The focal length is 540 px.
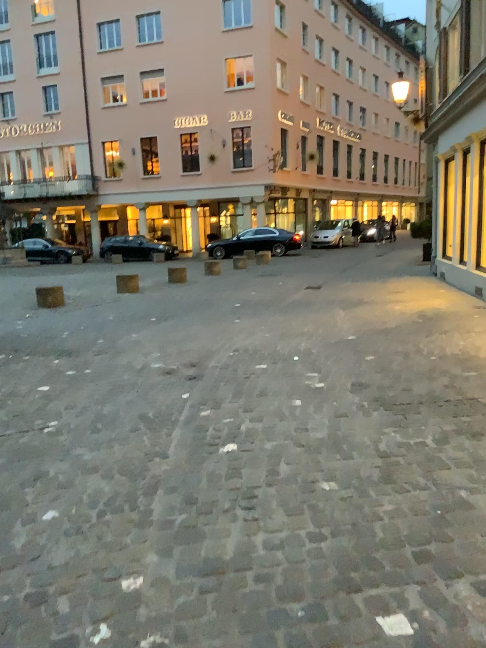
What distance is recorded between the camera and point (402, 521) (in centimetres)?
235

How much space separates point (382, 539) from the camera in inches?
87.8

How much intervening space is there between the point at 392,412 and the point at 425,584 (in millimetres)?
1841

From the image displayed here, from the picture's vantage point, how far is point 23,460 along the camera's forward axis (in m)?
3.23

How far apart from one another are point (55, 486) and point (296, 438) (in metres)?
1.43

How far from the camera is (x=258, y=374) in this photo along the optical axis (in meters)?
4.84

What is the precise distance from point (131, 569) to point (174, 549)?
20 centimetres

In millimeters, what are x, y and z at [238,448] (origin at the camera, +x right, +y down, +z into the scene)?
(-24, 794, 3248)

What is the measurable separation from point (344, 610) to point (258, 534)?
1.84 feet

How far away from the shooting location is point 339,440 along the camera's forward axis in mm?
3273

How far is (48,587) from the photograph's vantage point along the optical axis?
80.2 inches

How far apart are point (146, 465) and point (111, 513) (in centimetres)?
53

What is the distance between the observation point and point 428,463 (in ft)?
9.53

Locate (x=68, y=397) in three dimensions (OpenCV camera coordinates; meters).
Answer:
(-1.43, 0.66, 4.42)

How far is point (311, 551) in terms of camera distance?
7.11 ft

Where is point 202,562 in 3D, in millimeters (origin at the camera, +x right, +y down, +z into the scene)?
(-157, 978, 2141)

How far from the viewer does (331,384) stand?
443 cm
